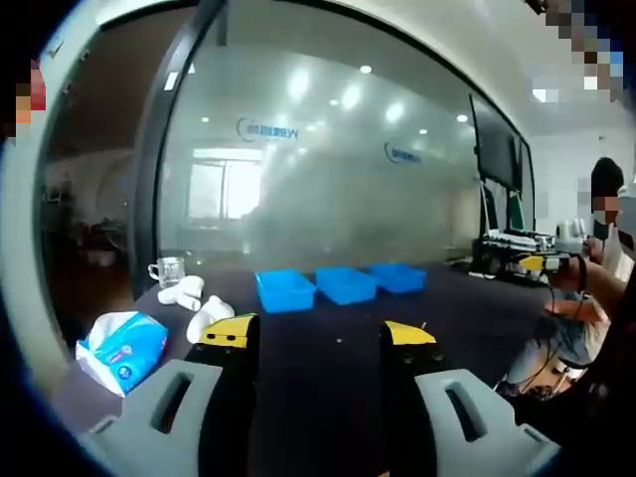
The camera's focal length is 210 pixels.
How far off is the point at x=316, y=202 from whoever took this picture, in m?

Somewhere near 0.793 m.

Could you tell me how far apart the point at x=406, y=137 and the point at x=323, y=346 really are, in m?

It comes to 1.010 m.

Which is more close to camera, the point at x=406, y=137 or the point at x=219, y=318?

The point at x=219, y=318 is closer to the camera.

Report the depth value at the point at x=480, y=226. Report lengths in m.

The depth is 0.839 m.

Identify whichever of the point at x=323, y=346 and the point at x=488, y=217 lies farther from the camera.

The point at x=488, y=217 is farther.

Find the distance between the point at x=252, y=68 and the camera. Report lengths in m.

0.645 m, roughly.

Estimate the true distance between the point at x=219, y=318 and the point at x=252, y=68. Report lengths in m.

My estimate is 0.901 m.

